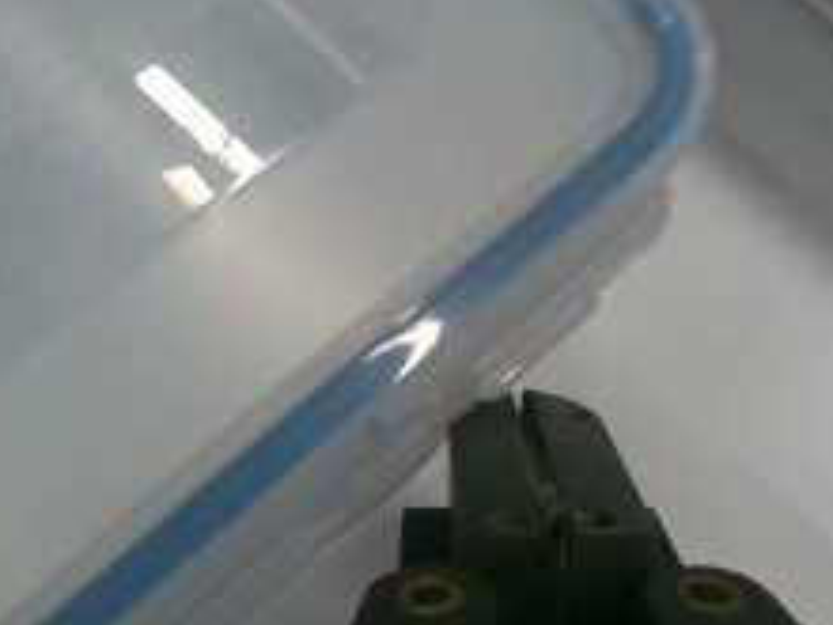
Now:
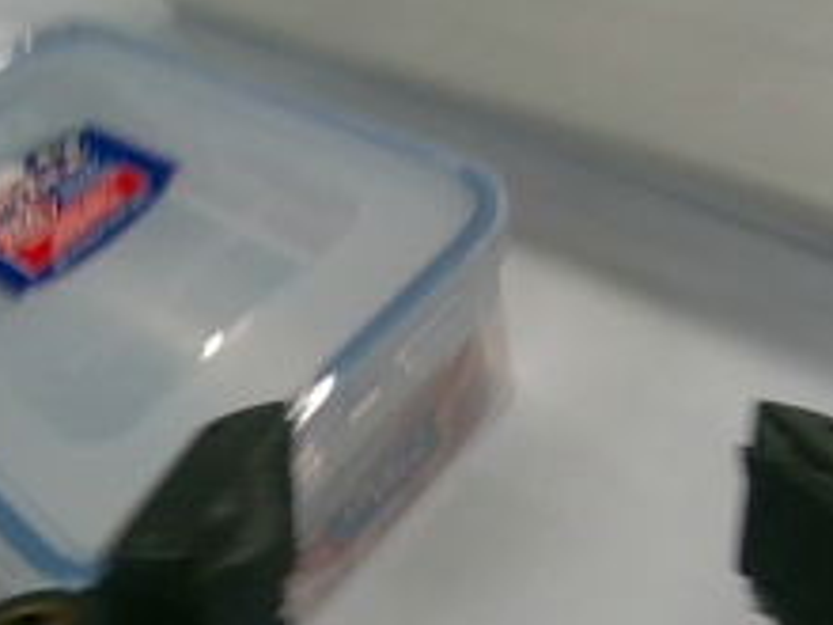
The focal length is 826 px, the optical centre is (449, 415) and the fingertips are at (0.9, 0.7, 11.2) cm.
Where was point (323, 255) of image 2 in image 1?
[393, 78]
